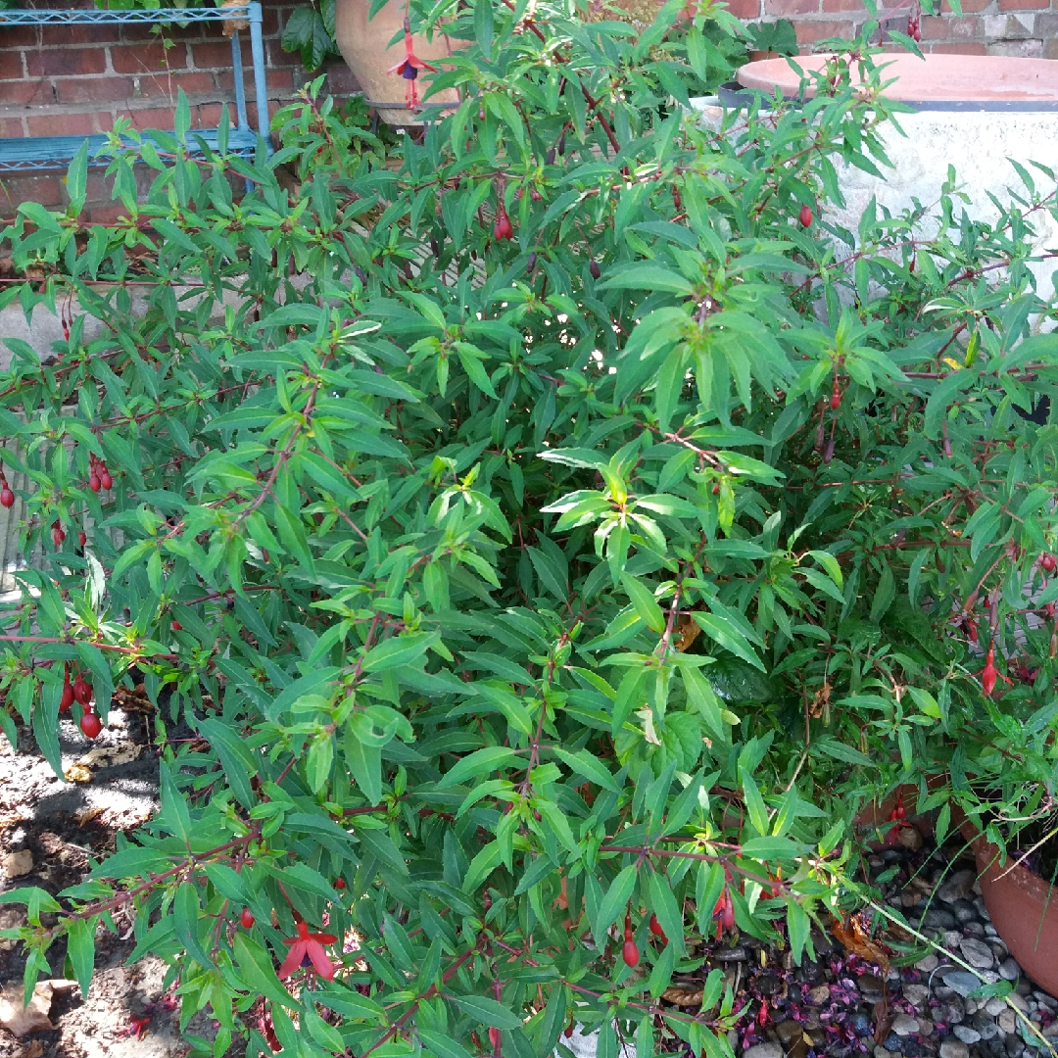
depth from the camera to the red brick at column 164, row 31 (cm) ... 352
